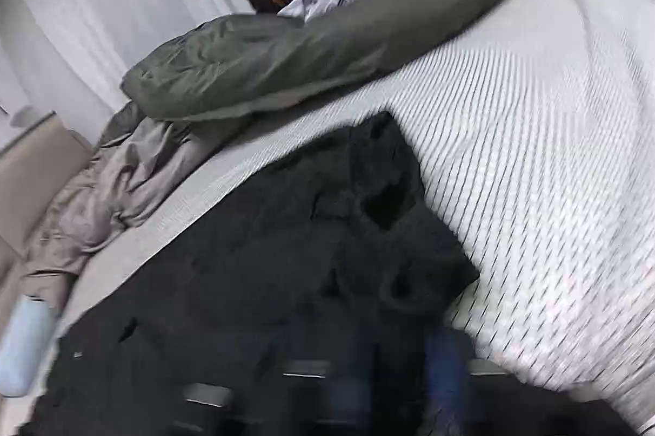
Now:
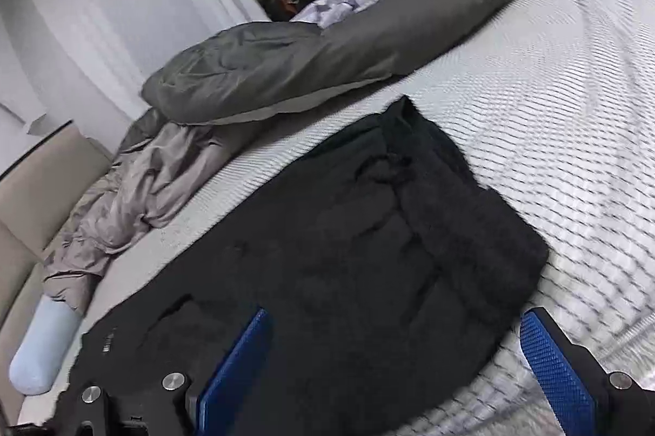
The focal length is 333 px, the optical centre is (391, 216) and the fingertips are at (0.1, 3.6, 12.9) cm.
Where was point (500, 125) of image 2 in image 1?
[490, 135]
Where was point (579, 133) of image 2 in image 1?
[579, 145]
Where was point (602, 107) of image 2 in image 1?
[606, 117]
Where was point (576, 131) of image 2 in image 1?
[577, 143]
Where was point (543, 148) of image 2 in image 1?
[540, 160]
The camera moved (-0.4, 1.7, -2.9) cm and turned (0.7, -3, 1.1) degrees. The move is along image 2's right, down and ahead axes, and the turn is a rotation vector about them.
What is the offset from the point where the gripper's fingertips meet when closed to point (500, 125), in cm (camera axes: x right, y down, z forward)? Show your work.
Match in image 1: (490, 135)
Lens distortion: small
Corrected for the turn = (490, 135) rotated by (-0.7, 3, -1.1) degrees = (507, 136)
Disparity in y = 136 - 125 = 11 px
Pixels from centre = 136 - 216 = -80 px
Depth = (focal length × move down - pixels from centre × move ahead) / disparity = (333 × 1.7 - (-80) × (-2.9)) / 11 = (566.1 - 232) / 11 = 334.1 / 11 = 30.4 cm
Right of the camera ≈ 10.6 cm
Down from the camera ≈ -8.9 cm
Offset = (right, down, depth) - fingertips = (10.6, -8.9, 30.4) - (0.1, 3.6, 12.9) = (10.5, -12.5, 17.5) cm
Would the fingertips close on that exact spot? no
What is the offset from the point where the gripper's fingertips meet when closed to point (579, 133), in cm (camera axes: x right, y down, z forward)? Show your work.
Match in image 1: (579, 145)
Lens distortion: too large to triangulate
Estimated depth ≈ 24.3 cm
Right of the camera ≈ 15.9 cm
Down from the camera ≈ -7.1 cm
Offset = (right, down, depth) - fingertips = (15.9, -7.1, 24.3) - (0.1, 3.6, 12.9) = (15.8, -10.7, 11.4) cm
Would the fingertips close on that exact spot? no
